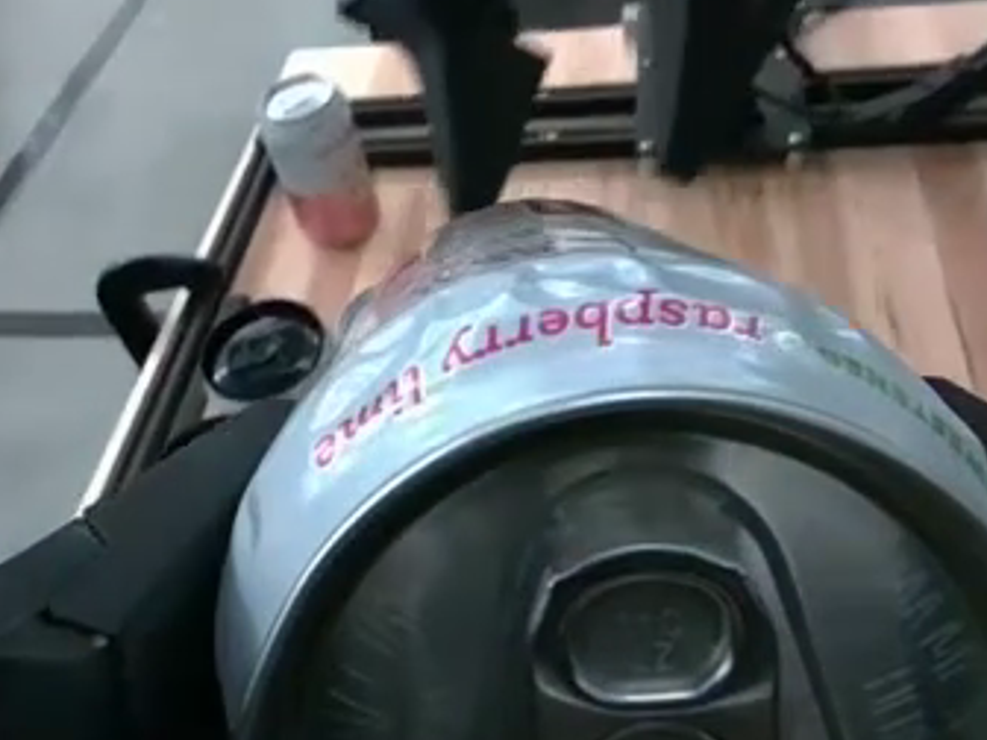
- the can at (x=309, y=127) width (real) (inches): 2.5
